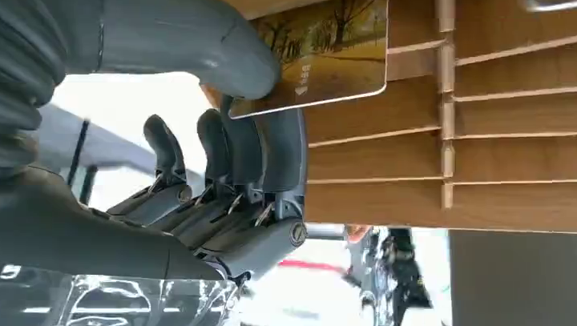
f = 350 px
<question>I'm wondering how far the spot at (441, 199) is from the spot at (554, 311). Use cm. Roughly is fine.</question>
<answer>12 cm</answer>
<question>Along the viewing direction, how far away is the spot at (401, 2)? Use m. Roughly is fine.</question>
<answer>0.13 m</answer>
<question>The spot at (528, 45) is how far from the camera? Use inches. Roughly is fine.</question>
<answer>5 in</answer>
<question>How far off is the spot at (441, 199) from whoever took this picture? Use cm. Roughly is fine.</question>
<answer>19 cm</answer>
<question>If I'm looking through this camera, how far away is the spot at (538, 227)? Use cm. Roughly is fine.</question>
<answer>18 cm</answer>
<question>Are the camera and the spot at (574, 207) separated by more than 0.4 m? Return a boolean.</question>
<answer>False</answer>
